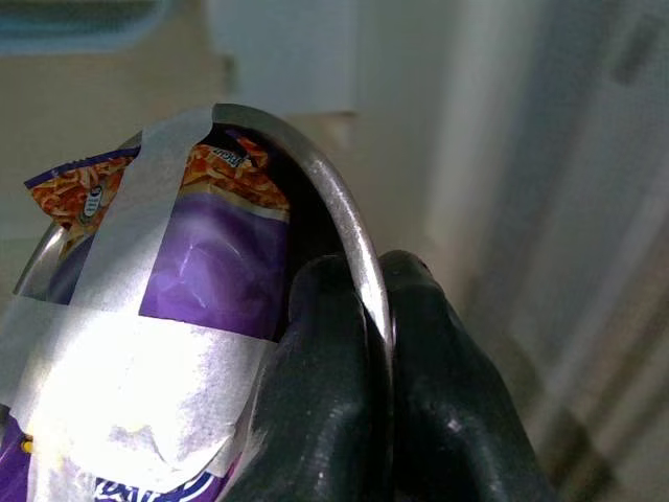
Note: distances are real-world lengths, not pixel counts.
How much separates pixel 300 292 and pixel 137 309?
0.046m

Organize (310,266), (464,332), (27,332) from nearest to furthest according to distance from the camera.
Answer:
(464,332)
(310,266)
(27,332)

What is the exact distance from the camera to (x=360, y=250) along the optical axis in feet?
0.254

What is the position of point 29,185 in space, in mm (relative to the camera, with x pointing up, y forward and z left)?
(20, 142, 102)

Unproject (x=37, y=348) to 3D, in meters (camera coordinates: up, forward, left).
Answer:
(-0.030, 0.123, 0.086)

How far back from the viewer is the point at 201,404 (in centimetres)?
10.3

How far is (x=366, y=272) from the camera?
0.074m

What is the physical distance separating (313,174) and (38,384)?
0.095 metres

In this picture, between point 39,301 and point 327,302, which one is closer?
point 327,302

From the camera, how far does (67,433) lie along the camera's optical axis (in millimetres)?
107

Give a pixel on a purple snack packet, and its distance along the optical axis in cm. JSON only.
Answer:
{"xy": [214, 251], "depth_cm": 10.9}

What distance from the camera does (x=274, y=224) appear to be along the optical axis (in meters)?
0.121

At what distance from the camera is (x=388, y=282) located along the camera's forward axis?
8.0 centimetres

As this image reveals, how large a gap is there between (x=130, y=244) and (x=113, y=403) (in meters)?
0.041

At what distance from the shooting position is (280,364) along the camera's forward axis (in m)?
0.063

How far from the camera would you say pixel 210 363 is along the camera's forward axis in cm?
10.5

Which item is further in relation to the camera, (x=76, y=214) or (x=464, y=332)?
(x=76, y=214)

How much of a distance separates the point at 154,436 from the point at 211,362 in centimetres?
2.1
